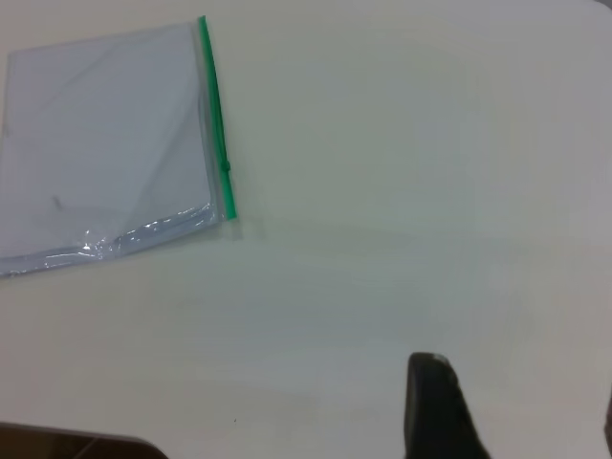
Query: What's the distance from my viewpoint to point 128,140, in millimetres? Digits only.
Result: 618
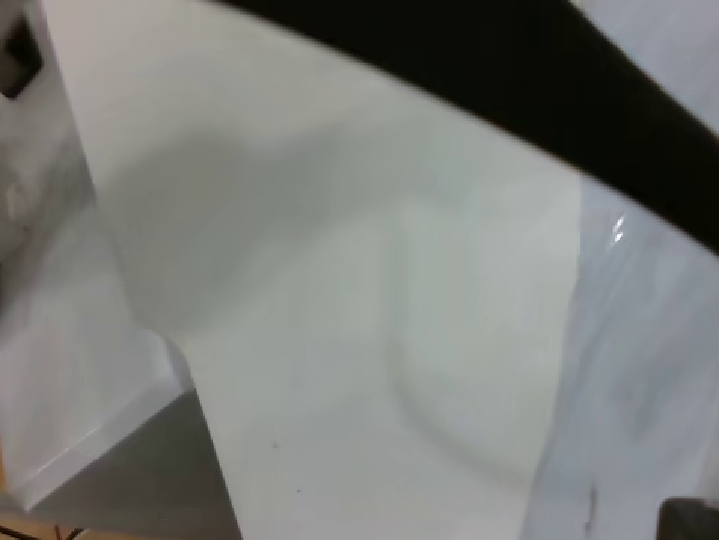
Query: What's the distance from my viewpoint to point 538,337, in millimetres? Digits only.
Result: 365
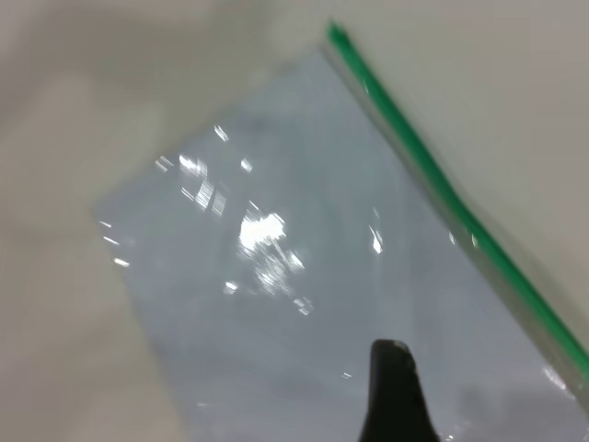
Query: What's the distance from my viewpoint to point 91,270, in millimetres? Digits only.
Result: 437
